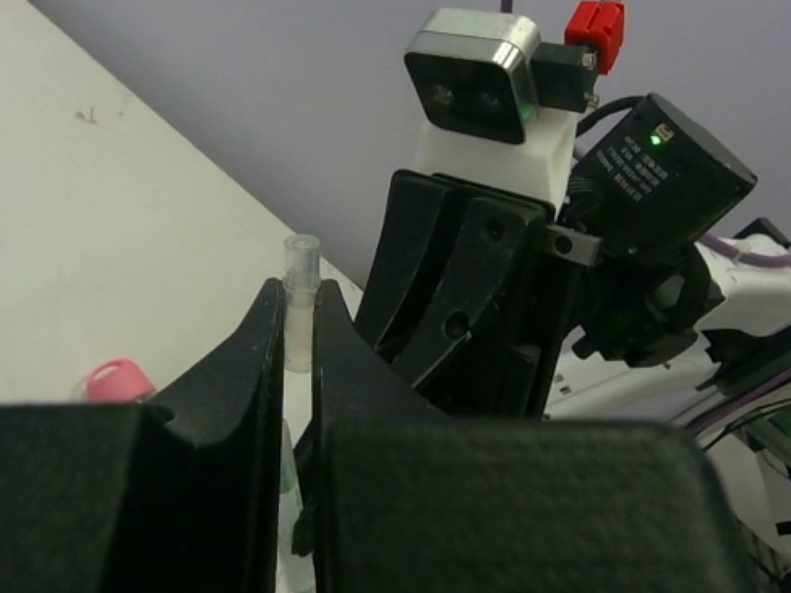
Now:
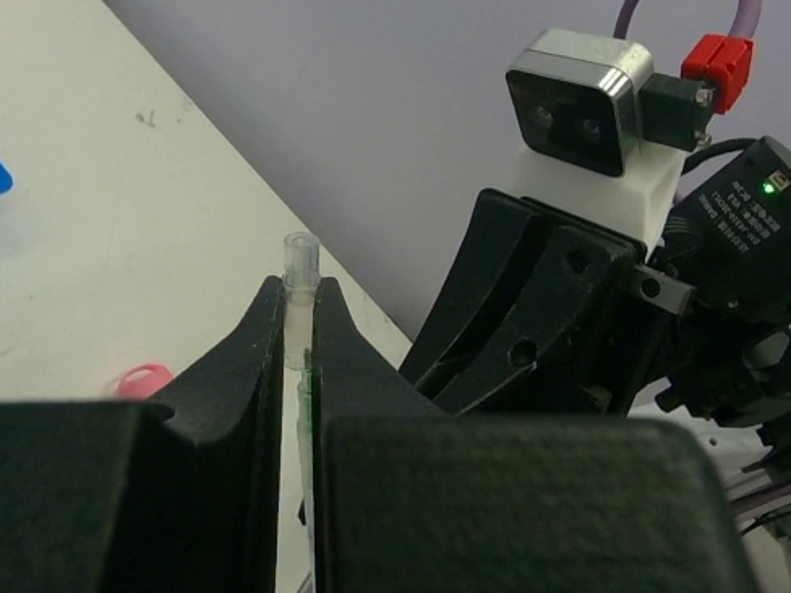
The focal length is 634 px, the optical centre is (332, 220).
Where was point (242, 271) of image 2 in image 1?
[207, 258]
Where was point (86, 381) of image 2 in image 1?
[53, 385]
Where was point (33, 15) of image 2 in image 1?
out of view
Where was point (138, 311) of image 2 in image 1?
[99, 310]
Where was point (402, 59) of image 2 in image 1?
[337, 27]
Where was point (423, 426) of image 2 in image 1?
on the gripper
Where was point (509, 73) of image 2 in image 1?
moved
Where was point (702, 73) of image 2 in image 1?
moved
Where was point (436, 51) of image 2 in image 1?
[369, 15]
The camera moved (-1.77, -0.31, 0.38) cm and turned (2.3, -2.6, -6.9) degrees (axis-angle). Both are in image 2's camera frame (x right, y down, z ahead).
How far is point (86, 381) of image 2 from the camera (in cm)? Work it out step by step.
In image 1: (53, 385)
Lens distortion: small
Corrected for the turn = (53, 385) rotated by (-2.3, 2.6, 6.9) degrees = (65, 376)
Parallax in x = 65 - 86 = -21 px
Pixels from centre = 65 - 332 = -267 px
Depth = (focal length · move right - pixels from centre · move ahead) / parallax = (634 · (-1.77) - (-267) · 0.38) / (-21) = (-1122.18 - (-101.46)) / (-21) = -1020.72 / (-21) = 48.6 cm
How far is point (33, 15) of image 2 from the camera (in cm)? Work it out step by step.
In image 1: out of view, so can't triangulate
Estimated depth ≈ 72.2 cm
